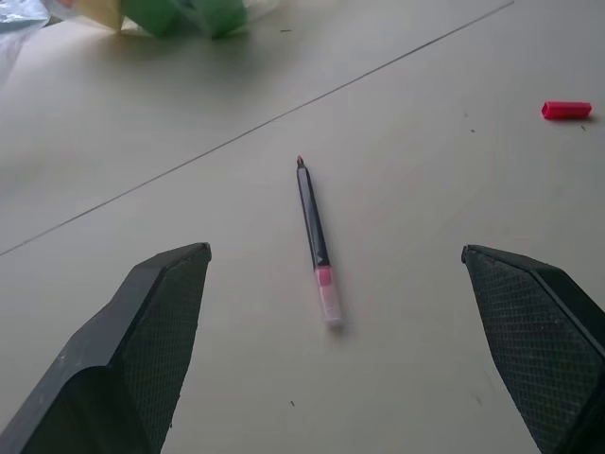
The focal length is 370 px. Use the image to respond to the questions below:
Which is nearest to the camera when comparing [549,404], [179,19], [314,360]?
[549,404]

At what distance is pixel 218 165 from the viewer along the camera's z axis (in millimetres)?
282

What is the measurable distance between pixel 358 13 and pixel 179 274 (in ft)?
1.40

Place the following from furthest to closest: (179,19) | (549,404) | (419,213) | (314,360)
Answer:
(179,19) → (419,213) → (314,360) → (549,404)

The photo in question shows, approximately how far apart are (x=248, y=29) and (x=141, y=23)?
11.7 centimetres

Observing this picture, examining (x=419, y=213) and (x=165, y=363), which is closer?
(x=165, y=363)

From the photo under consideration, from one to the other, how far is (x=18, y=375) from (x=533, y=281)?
0.798ft

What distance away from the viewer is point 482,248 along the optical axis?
0.10 metres

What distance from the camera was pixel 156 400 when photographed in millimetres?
68

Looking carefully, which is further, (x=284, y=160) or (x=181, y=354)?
(x=284, y=160)

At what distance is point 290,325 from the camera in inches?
7.83

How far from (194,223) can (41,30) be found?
410 millimetres

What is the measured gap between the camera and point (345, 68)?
34.7 centimetres

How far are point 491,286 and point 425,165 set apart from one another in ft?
0.61

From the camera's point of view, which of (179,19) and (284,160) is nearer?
(284,160)

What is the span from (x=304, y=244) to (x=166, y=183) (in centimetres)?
11.9

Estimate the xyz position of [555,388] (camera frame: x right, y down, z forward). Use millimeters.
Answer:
(46, 29, 66)

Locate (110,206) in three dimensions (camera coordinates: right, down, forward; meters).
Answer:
(-0.139, -0.016, 0.267)

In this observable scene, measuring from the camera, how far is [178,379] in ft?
0.25

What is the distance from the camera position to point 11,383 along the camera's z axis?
0.637 ft

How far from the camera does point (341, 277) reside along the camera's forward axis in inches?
8.43

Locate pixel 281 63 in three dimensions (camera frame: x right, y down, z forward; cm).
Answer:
(-2.1, -16.1, 36.2)

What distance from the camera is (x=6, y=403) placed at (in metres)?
0.19
